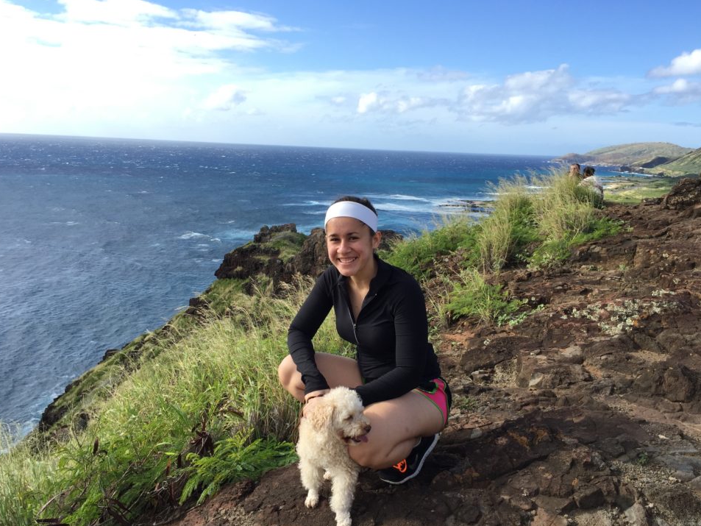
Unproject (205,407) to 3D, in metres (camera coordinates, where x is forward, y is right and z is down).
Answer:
(3.87, -1.20, 1.19)

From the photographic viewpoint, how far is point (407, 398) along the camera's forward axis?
8.95 feet

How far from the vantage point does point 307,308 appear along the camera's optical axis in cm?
314

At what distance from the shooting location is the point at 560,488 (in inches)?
101

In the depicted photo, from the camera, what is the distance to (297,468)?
308cm

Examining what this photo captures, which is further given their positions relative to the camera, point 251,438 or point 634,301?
point 634,301

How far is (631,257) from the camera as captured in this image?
6.57 metres

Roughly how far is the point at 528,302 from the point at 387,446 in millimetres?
3782

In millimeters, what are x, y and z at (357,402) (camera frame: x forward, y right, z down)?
(2470, 38, 735)

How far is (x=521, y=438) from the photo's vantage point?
3.00 meters

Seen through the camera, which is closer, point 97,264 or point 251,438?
point 251,438

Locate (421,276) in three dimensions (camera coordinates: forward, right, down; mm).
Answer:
(8073, 1214, 240)

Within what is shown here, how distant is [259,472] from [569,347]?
3.14 m

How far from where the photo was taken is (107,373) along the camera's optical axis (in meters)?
12.0

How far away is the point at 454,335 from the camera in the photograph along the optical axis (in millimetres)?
5508

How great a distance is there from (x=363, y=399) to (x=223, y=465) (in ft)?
3.67

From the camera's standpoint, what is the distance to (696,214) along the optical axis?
8.41 metres

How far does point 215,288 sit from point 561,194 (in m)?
14.9

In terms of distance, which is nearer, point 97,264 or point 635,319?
point 635,319

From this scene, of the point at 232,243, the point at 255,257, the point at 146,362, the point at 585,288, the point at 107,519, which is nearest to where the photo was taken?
the point at 107,519

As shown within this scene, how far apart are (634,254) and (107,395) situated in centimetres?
822

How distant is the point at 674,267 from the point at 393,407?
201 inches

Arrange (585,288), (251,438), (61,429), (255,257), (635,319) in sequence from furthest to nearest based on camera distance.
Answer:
(255,257), (61,429), (585,288), (635,319), (251,438)
